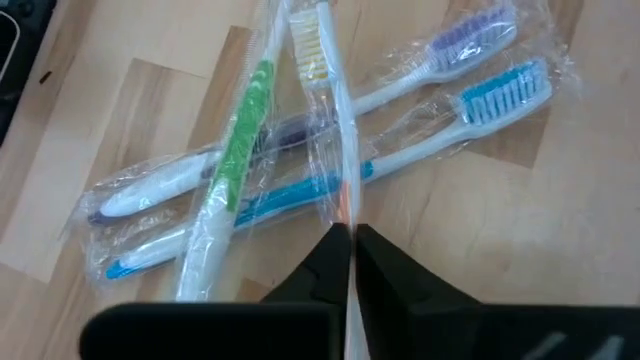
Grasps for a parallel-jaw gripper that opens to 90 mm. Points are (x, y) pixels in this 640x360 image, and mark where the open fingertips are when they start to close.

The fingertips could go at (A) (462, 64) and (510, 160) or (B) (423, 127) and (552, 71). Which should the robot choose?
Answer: B

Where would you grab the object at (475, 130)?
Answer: [[394, 158], [593, 54]]

